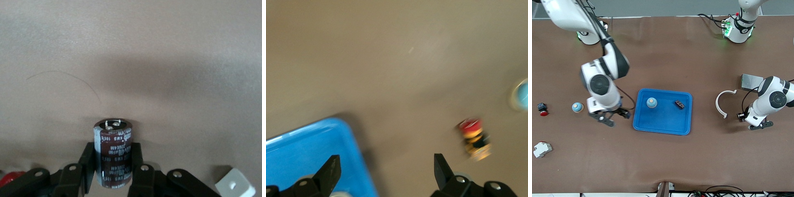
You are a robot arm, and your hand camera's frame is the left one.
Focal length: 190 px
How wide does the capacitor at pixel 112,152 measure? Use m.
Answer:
0.03 metres.
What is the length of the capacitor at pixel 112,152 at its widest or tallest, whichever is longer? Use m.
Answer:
0.05 metres.
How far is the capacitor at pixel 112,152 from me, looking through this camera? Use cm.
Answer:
14 centimetres.
